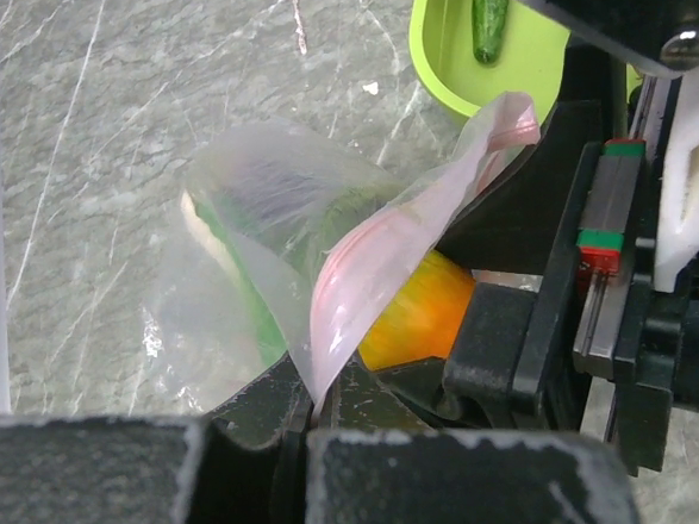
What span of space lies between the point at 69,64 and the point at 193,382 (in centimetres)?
30.9

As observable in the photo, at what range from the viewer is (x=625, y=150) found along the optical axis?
11.2 cm

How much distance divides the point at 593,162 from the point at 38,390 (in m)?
0.414

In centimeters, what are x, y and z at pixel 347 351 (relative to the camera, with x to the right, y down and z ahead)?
(-0.1, 2.0, 11.2)

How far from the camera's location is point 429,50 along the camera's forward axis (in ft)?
1.066

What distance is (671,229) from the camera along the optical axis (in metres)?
0.095

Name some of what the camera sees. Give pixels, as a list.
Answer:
- pink zipper (384, 251)
- clear zip-top bag (254, 209)

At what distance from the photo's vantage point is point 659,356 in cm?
9.9

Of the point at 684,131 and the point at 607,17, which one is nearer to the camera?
the point at 607,17

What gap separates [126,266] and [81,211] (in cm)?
6.6

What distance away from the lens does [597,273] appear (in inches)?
4.00

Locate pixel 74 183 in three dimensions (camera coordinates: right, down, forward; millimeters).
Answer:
(-227, -64, 424)

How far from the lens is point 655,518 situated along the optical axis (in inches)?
11.83

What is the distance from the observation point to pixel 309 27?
0.423 m

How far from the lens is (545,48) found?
0.380 meters

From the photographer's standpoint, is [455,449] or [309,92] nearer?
[455,449]

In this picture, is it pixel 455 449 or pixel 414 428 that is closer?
pixel 455 449

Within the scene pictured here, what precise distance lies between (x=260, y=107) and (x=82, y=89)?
16.6 centimetres
